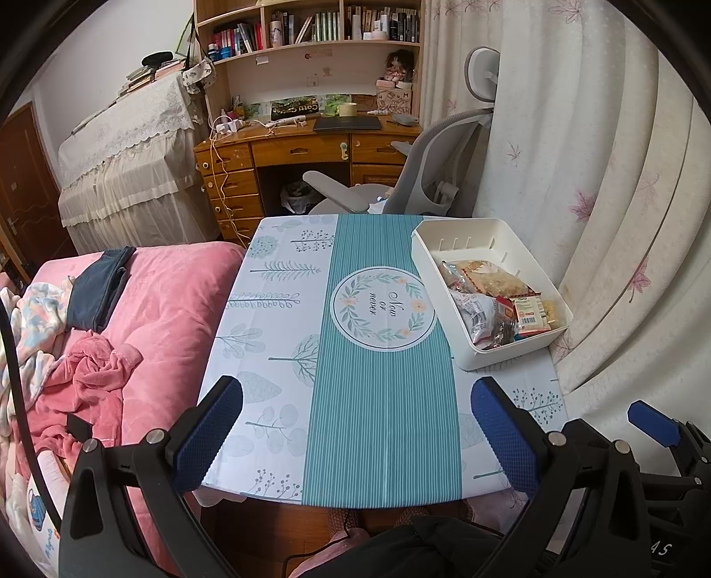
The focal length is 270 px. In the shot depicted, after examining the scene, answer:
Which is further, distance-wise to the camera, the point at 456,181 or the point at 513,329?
the point at 456,181

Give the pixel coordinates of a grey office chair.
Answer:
(427, 169)

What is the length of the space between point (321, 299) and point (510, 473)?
1.605 feet

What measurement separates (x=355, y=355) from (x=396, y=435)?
154mm

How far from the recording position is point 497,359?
1.370ft

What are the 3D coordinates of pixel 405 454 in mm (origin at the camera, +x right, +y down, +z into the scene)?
(75, 226, 357)

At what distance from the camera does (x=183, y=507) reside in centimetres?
4.8

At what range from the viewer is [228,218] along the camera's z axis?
1.473 meters

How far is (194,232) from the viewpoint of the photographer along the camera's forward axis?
4.664 ft

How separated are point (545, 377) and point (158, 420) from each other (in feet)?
2.785

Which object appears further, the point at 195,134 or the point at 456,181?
the point at 195,134

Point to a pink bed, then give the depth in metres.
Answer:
(147, 320), 0.675 metres

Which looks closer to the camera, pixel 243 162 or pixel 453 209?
pixel 453 209

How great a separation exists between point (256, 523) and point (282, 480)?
763mm

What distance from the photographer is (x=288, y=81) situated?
1.264 meters

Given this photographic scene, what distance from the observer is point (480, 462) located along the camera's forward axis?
1.110 feet

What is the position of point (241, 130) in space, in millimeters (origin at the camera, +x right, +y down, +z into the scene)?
(-625, -947, 1206)

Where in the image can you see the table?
(285, 338)

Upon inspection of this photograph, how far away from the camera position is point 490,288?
459 millimetres

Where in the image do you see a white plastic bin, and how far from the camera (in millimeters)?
(462, 231), 596 millimeters

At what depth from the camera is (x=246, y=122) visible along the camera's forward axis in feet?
4.252
